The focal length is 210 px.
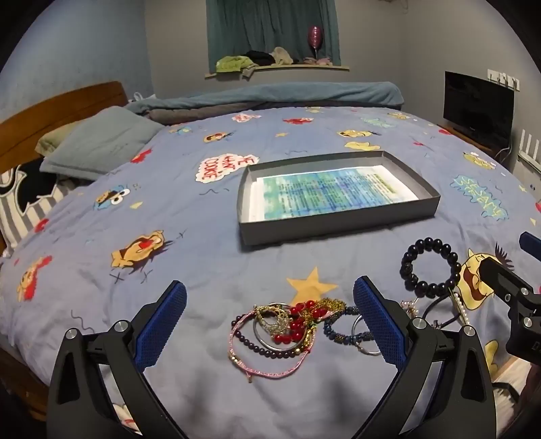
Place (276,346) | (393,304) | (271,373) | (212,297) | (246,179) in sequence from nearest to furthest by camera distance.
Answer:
(393,304)
(271,373)
(276,346)
(212,297)
(246,179)

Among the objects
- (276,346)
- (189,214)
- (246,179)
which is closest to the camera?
(276,346)

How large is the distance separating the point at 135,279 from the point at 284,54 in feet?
8.95

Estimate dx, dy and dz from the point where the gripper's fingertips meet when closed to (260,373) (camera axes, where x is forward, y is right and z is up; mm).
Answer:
(16, -8, -96)

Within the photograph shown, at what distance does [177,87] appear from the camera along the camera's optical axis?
1.85 metres

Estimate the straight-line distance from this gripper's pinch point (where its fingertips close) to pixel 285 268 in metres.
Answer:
0.10

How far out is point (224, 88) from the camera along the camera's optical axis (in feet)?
6.38

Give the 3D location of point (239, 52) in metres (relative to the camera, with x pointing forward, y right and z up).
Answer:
(2.010, -0.402, 2.217)

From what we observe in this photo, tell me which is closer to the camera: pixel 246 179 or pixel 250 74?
pixel 246 179

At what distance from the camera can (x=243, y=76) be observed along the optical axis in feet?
6.15

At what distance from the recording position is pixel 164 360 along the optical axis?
15.2cm

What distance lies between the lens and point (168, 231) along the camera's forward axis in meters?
0.31

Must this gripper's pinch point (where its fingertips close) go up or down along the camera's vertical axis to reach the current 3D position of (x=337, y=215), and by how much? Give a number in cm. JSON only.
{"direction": "up", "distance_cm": 4.4}

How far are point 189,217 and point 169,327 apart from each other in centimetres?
27.4

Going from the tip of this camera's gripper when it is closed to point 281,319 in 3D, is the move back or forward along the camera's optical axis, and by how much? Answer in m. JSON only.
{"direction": "forward", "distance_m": 0.047}

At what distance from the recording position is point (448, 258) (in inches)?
7.49

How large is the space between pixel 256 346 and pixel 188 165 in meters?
0.49

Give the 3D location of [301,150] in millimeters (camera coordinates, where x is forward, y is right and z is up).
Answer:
(510, 79, 187)

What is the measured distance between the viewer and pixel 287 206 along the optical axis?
1.058 feet

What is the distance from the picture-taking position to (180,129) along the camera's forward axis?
879 mm

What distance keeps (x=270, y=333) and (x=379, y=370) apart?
0.11m

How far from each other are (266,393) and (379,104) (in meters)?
1.45

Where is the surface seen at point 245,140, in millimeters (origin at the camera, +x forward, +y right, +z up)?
(631, -80, 264)

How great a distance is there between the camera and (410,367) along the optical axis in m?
0.04

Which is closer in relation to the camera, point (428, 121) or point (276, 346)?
point (276, 346)

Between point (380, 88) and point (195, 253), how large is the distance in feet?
4.64

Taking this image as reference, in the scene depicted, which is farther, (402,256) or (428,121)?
(428,121)
